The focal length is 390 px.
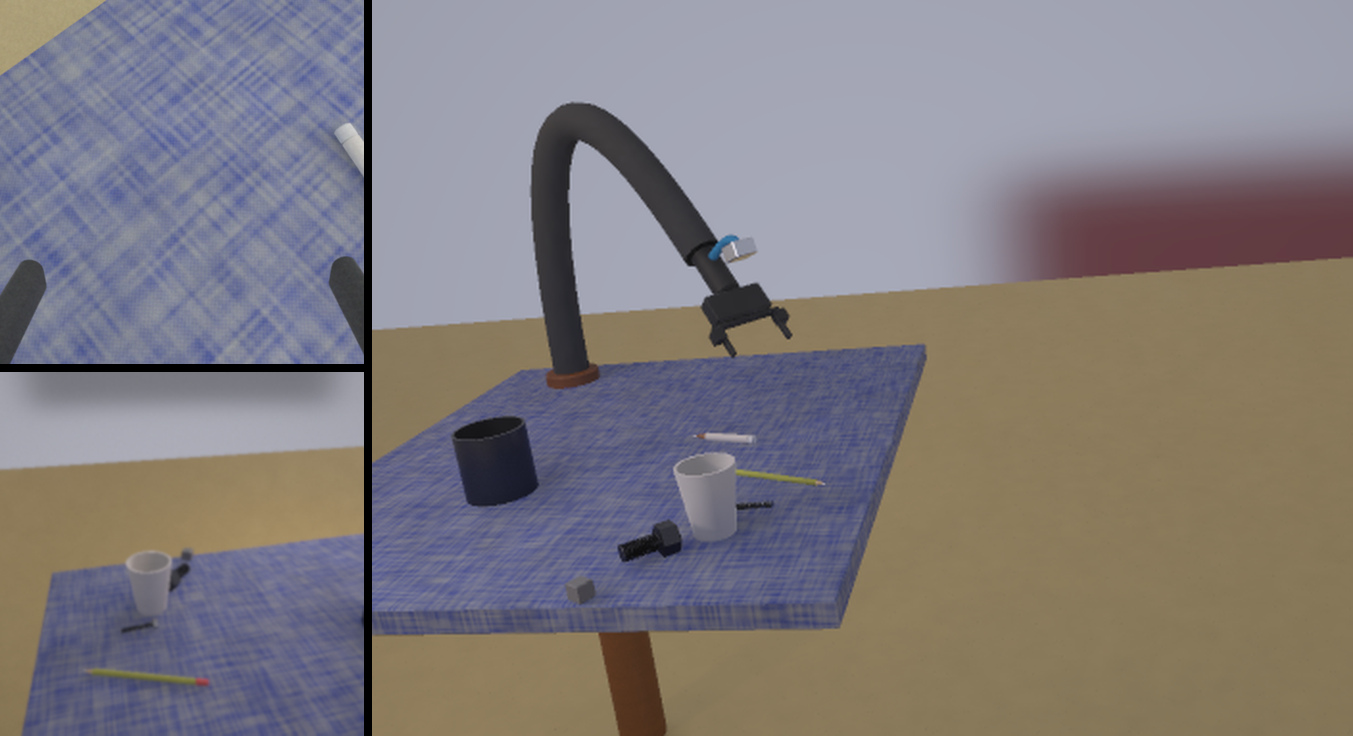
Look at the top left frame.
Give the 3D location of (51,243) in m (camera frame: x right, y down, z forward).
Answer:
(-0.075, 0.036, 0.228)

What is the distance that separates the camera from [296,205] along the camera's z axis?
22.9 centimetres

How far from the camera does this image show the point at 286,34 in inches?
10.60

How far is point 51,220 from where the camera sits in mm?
233

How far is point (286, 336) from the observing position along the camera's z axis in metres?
0.205

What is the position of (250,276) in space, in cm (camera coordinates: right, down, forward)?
(3.8, 5.2, 21.7)

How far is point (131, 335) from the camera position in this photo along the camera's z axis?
20.9 centimetres

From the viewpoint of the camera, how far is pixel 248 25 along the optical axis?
273mm

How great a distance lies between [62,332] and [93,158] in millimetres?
101

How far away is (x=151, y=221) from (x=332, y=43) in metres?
0.172

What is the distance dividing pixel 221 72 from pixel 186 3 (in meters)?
0.063

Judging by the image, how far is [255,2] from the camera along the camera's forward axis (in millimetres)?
280

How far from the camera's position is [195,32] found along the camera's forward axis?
273mm

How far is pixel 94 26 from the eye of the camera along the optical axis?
0.279m

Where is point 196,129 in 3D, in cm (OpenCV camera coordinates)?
(0.9, -3.3, 24.8)
